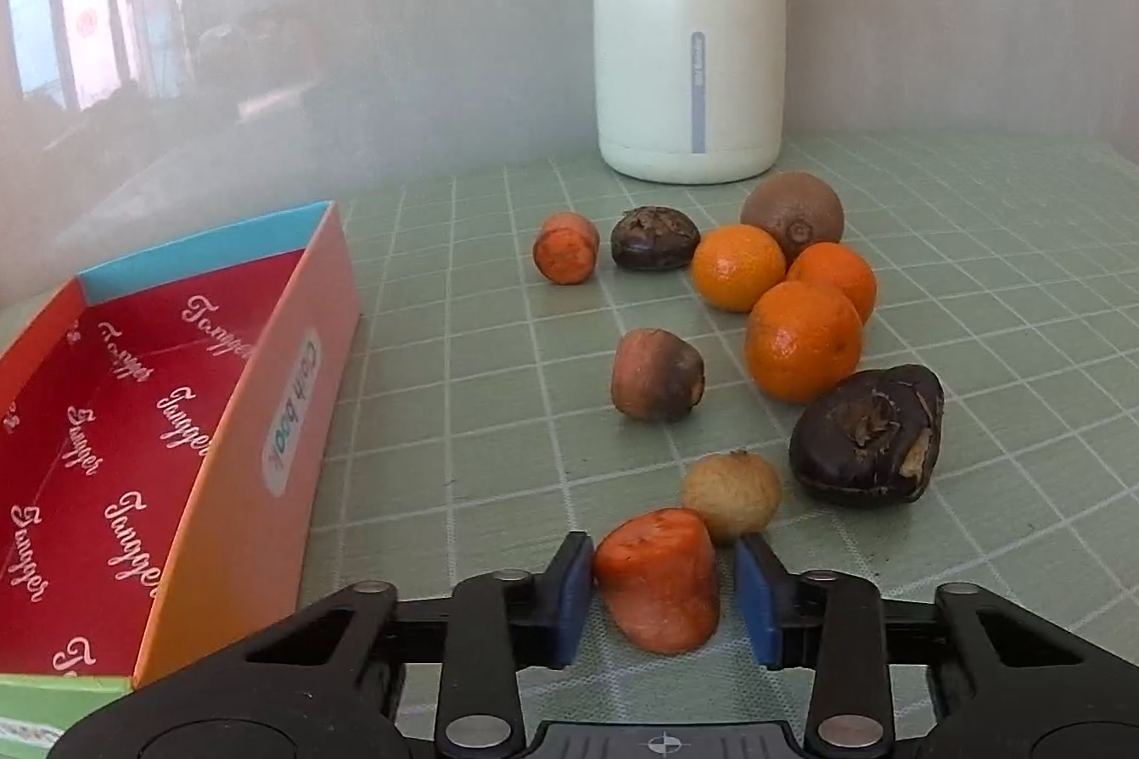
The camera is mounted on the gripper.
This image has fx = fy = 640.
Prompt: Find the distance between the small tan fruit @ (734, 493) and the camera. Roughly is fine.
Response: Maybe 169 millimetres.

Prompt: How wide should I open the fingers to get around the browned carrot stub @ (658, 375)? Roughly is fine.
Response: Approximately 31 millimetres.

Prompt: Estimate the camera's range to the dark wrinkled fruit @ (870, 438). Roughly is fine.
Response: Looks like 178 millimetres.

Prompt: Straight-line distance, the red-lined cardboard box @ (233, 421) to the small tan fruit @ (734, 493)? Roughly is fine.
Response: Approximately 136 millimetres.

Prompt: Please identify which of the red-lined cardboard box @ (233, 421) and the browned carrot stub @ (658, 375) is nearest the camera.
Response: The closer one is the red-lined cardboard box.

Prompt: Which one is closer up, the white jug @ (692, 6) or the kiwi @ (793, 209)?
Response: Closer: the kiwi

